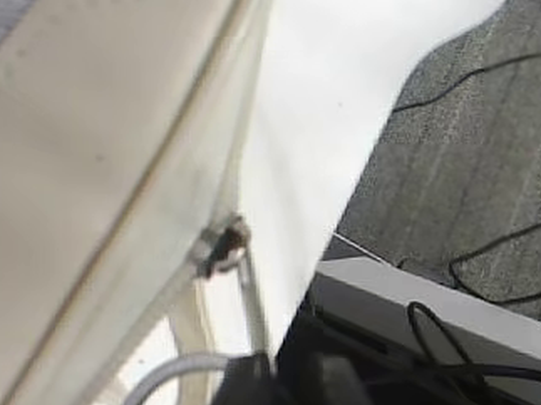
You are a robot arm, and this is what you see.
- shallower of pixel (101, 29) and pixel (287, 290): pixel (101, 29)
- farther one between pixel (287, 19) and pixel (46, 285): pixel (287, 19)
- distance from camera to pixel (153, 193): 12.8 cm
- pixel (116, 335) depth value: 12.7 cm
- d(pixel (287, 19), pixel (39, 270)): 19.8 cm
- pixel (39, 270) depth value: 12.0 cm
